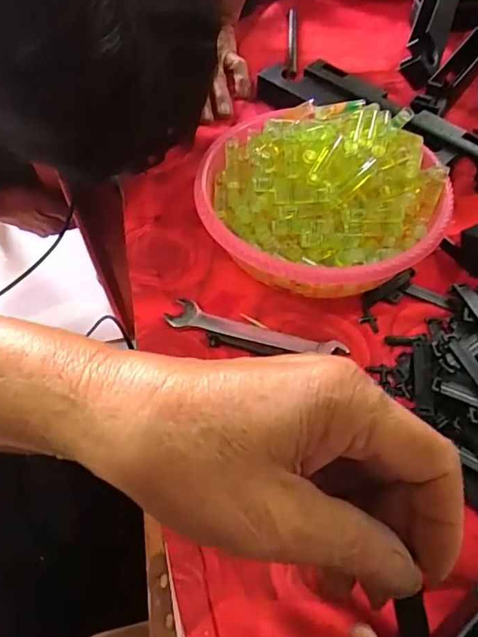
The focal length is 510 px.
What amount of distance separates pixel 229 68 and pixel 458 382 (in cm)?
37.0

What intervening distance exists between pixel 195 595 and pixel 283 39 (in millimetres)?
538

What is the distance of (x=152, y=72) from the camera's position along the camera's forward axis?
0.301 m

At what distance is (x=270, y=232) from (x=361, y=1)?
433mm

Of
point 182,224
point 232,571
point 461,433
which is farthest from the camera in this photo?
point 182,224

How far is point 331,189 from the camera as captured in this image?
0.341 meters

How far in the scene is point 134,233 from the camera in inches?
14.83

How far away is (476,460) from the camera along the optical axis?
0.281 metres

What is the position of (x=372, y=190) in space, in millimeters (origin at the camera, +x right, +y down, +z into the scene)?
(93, -89, 352)

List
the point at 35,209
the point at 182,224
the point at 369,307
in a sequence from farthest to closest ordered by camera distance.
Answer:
1. the point at 35,209
2. the point at 182,224
3. the point at 369,307

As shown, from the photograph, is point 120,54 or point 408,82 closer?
point 120,54

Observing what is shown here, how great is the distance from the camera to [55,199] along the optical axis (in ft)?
2.109

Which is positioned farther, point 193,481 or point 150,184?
point 150,184

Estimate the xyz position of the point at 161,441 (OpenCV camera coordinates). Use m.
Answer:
(-0.023, 0.037, 0.156)

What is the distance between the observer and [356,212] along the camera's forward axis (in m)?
0.341

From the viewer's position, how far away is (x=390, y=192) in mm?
348

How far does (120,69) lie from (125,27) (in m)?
0.030

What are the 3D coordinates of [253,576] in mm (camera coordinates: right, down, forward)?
(7, 124, 255)

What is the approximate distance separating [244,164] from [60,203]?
364 mm

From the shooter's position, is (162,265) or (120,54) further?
(162,265)

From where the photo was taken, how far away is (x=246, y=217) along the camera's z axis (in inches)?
13.25

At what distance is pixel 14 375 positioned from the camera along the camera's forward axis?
17.2 centimetres

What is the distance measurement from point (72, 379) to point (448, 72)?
1.641 feet
